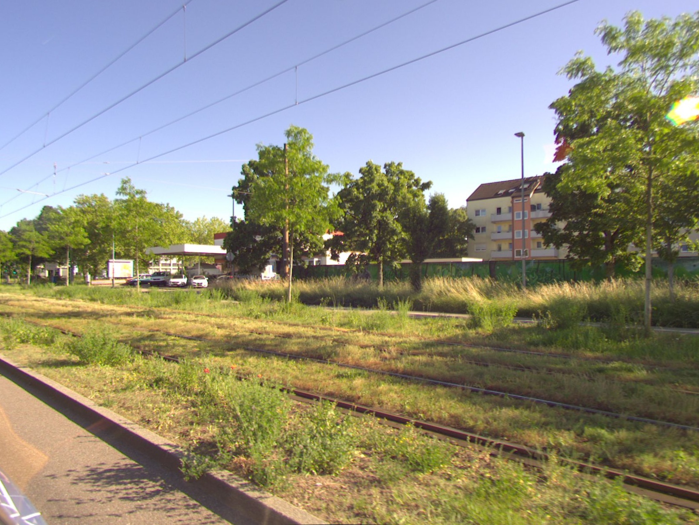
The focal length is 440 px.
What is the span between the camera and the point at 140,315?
55.1 ft

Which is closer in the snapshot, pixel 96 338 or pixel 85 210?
pixel 96 338

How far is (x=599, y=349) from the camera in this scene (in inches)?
316

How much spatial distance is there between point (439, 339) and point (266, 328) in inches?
192

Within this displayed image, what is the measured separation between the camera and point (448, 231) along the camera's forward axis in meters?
21.4

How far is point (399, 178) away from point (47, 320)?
2339 cm

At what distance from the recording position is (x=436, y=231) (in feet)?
69.3

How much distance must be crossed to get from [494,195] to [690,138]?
223 ft

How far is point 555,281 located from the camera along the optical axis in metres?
26.8

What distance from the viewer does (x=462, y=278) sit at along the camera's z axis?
30.8 m

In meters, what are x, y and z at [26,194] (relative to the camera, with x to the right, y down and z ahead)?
(-17.05, -3.47, 22.70)

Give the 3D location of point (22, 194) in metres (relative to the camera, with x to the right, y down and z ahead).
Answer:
(-17.16, -3.46, 22.58)

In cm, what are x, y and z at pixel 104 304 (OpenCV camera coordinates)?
(-1260, 209, 2220)

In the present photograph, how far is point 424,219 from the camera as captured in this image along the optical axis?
20.7 m

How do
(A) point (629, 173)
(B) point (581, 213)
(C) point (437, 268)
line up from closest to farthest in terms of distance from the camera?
(A) point (629, 173) < (B) point (581, 213) < (C) point (437, 268)

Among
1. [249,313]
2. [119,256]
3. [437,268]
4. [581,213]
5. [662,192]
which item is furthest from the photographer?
[119,256]

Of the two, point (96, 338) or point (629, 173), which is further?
point (96, 338)

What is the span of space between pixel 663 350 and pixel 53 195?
27.4 meters

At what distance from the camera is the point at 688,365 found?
7084mm

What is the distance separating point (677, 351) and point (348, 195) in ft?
80.3

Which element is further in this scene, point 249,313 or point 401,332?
point 249,313

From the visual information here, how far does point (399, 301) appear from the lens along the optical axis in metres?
20.3

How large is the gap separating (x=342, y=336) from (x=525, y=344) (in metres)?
4.23
